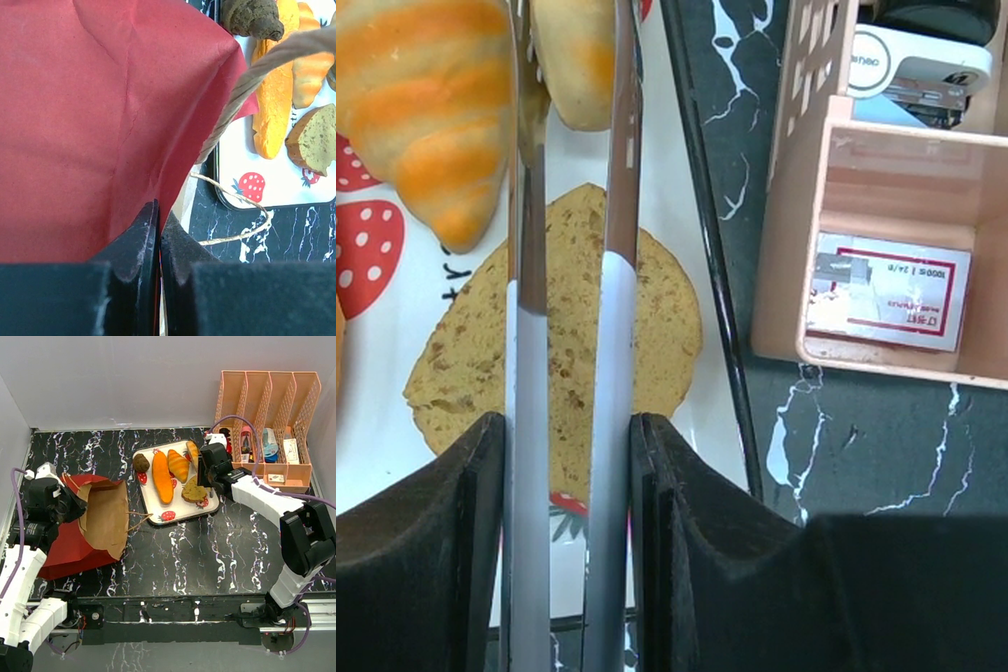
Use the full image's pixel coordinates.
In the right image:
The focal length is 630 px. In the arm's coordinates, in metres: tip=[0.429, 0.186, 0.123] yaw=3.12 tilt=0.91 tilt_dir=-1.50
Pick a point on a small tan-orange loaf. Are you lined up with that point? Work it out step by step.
Small tan-orange loaf: at (578, 44)
Where the gripper would land if lowered straight down: (609, 403)
Error right in the picture ≈ -0.005 m
Error up in the picture ≈ 0.119 m
Picture right, in the arm's axes = (cos(yaw), sin(yaw)) = (cos(3.12), sin(3.12)) = (-1.000, 0.022)
Picture up, in the arm's axes = (-sin(yaw), cos(yaw)) = (-0.022, -1.000)
Move = error right · picture right + error up · picture up = -0.005 · (-1.000, 0.022) + 0.119 · (-0.022, -1.000) = (0.002, -0.119) m
Goal = tip + move = (0.429, 0.186) + (0.002, -0.119) = (0.431, 0.067) m
Length of the move = √(0.002² + (-0.119)²) = 0.119 m
Lined up (within 0.02 m)? 0.119 ≥ 0.02, so no
